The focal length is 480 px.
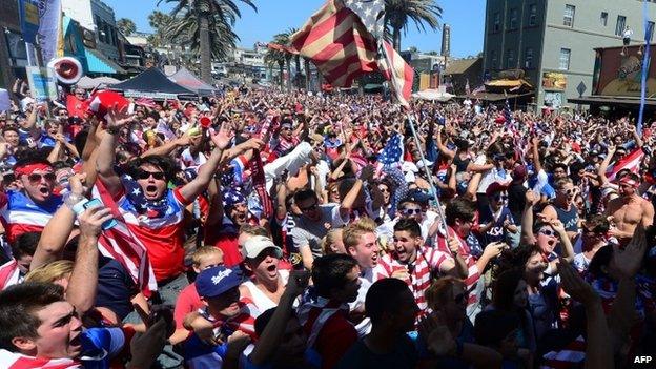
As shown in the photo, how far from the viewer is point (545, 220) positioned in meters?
4.22

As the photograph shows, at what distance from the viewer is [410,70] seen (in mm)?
4891

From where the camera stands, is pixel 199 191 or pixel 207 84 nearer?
pixel 199 191

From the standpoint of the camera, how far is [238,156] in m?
5.08

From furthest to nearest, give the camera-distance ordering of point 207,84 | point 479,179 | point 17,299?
1. point 207,84
2. point 479,179
3. point 17,299

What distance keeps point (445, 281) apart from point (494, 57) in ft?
130

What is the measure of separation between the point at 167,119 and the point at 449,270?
10089 millimetres

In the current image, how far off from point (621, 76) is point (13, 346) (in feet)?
110

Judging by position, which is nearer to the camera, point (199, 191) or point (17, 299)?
point (17, 299)

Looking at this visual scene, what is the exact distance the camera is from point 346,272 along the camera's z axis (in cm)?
272

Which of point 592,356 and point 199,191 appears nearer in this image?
point 592,356

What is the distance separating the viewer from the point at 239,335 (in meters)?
2.68

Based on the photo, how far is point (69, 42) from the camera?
30.2 metres

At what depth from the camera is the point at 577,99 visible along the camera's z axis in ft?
101

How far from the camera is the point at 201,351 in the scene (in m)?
2.72

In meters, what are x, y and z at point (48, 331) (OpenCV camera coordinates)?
(-1.10, 0.58, 1.91)

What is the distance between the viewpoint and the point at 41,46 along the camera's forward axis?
40.8ft

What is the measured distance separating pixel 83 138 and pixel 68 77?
4.78 meters

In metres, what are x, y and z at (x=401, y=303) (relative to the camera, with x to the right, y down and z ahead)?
(0.35, 0.57, 2.31)

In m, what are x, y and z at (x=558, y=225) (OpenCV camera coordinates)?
(1.85, 0.33, 3.88)

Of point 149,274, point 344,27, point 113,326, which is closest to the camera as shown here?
point 113,326

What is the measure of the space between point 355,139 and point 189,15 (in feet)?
91.1

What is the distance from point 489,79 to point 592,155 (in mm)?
30918
